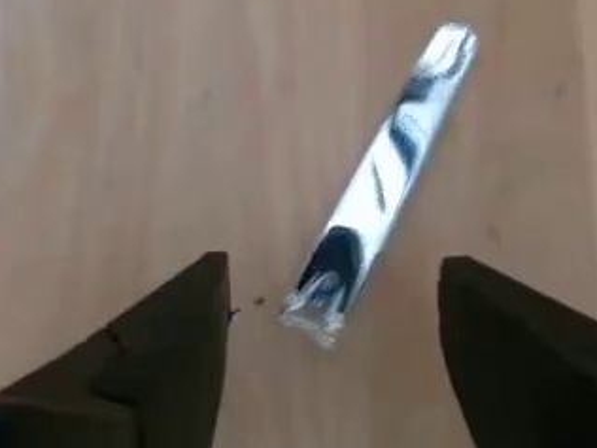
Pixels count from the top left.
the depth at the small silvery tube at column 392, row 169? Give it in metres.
0.132 metres.
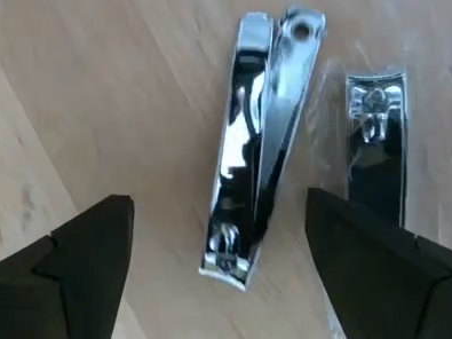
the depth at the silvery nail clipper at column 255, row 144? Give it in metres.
0.101 metres.
